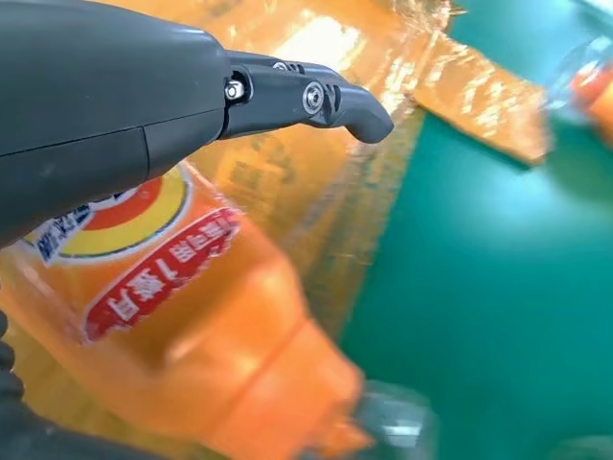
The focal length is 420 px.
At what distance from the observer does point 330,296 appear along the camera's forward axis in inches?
9.31

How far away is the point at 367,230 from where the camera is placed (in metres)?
0.27

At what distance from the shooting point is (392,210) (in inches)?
11.30

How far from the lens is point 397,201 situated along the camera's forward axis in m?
0.29

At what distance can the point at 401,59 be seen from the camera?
372 mm
